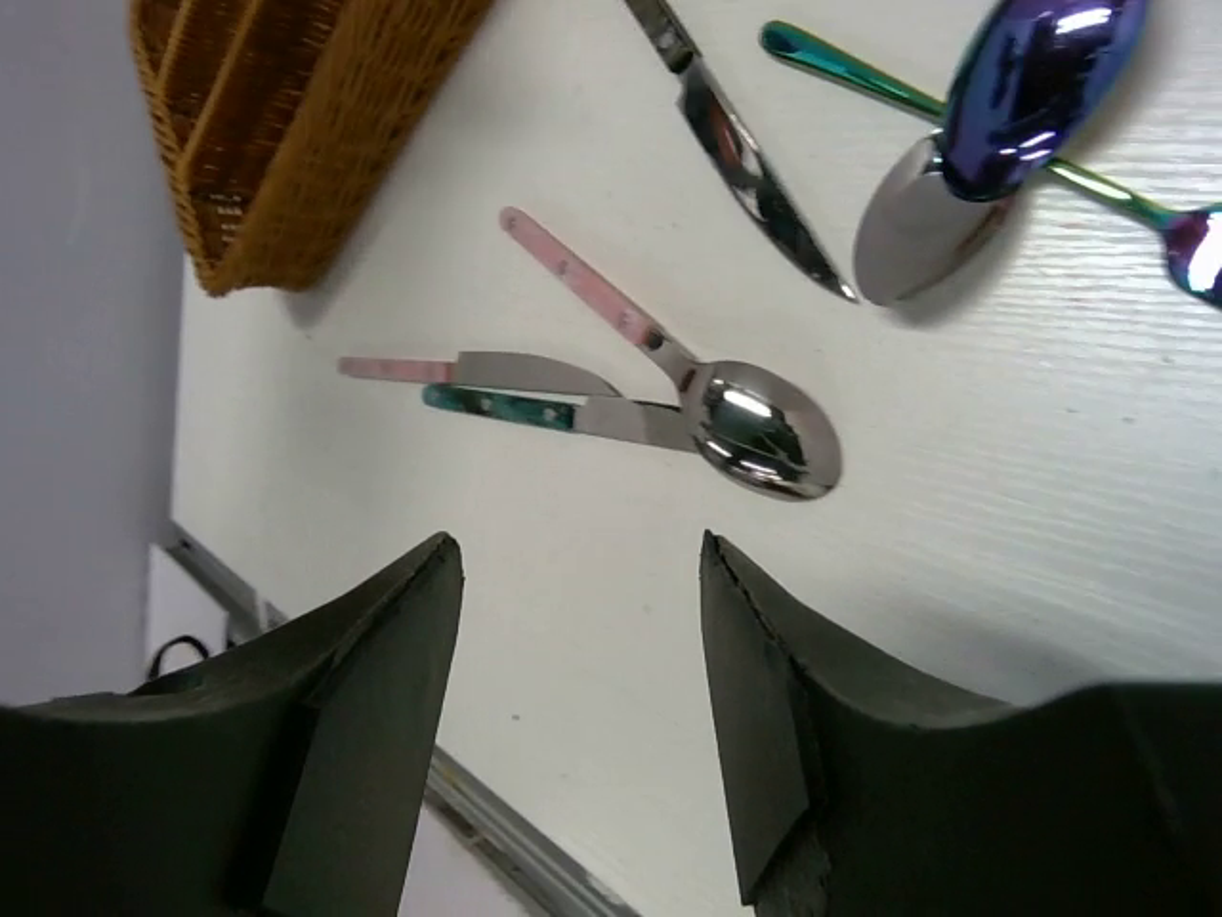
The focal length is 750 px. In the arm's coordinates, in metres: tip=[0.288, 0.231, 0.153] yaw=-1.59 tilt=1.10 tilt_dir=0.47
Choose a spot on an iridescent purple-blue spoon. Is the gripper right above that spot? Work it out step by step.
Iridescent purple-blue spoon: at (1041, 79)
Going straight down, the gripper lands at: (874, 525)
Gap right in the image ≈ 0.057 m
Gap up in the image ≈ 0.121 m
Image right, in the arm's axes = (cos(yaw), sin(yaw)) = (cos(-1.59), sin(-1.59)) = (-0.019, -1.000)
Image up, in the arm's axes = (-sin(yaw), cos(yaw)) = (1.000, -0.019)
Move = gap right · image right + gap up · image up = 0.057 · (-0.019, -1.000) + 0.121 · (1.000, -0.019) = (0.120, -0.059) m
Goal = tip + move = (0.288, 0.231) + (0.120, -0.059) = (0.408, 0.172) m
Distance to move = √(0.120² + (-0.059)²) = 0.134 m
Lined up (within 0.02 m)? 0.134 ≥ 0.02, so no
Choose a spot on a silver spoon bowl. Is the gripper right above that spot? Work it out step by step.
Silver spoon bowl: at (927, 220)
Going straight down, the gripper lands at: (874, 525)
Gap right in the image ≈ 0.025 m
Gap up in the image ≈ 0.093 m
Image right, in the arm's axes = (cos(yaw), sin(yaw)) = (cos(-1.59), sin(-1.59)) = (-0.019, -1.000)
Image up, in the arm's axes = (-sin(yaw), cos(yaw)) = (1.000, -0.019)
Move = gap right · image right + gap up · image up = 0.025 · (-0.019, -1.000) + 0.093 · (1.000, -0.019) = (0.093, -0.027) m
Goal = tip + move = (0.288, 0.231) + (0.093, -0.027) = (0.381, 0.204) m
Distance to move = √(0.093² + (-0.027)²) = 0.097 m
Lined up (within 0.02 m)? 0.097 ≥ 0.02, so no
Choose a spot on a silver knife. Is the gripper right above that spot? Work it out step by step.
Silver knife: at (736, 163)
Going straight down, the gripper lands at: (874, 525)
Gap right in the image ≈ -0.049 m
Gap up in the image ≈ 0.133 m
Image right, in the arm's axes = (cos(yaw), sin(yaw)) = (cos(-1.59), sin(-1.59)) = (-0.019, -1.000)
Image up, in the arm's axes = (-sin(yaw), cos(yaw)) = (1.000, -0.019)
Move = gap right · image right + gap up · image up = -0.049 · (-0.019, -1.000) + 0.133 · (1.000, -0.019) = (0.134, 0.046) m
Goal = tip + move = (0.288, 0.231) + (0.134, 0.046) = (0.422, 0.277) m
Distance to move = √(0.134² + 0.046²) = 0.142 m
Lined up (within 0.02 m)? 0.142 ≥ 0.02, so no
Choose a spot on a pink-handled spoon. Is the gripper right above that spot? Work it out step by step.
Pink-handled spoon: at (663, 358)
Going straight down, the gripper lands at: (874, 525)
Gap right in the image ≈ -0.084 m
Gap up in the image ≈ 0.064 m
Image right, in the arm's axes = (cos(yaw), sin(yaw)) = (cos(-1.59), sin(-1.59)) = (-0.019, -1.000)
Image up, in the arm's axes = (-sin(yaw), cos(yaw)) = (1.000, -0.019)
Move = gap right · image right + gap up · image up = -0.084 · (-0.019, -1.000) + 0.064 · (1.000, -0.019) = (0.066, 0.083) m
Goal = tip + move = (0.288, 0.231) + (0.066, 0.083) = (0.354, 0.314) m
Distance to move = √(0.066² + 0.083²) = 0.106 m
Lined up (within 0.02 m)? 0.106 ≥ 0.02, so no
